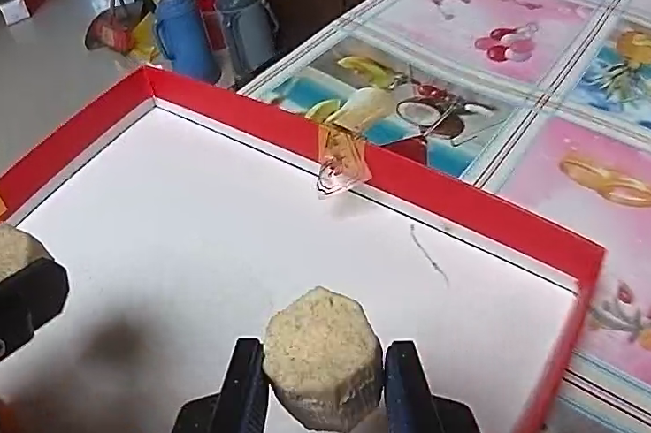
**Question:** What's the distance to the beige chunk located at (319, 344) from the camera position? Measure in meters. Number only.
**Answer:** 0.110

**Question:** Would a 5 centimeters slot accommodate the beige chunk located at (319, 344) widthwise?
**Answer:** Yep

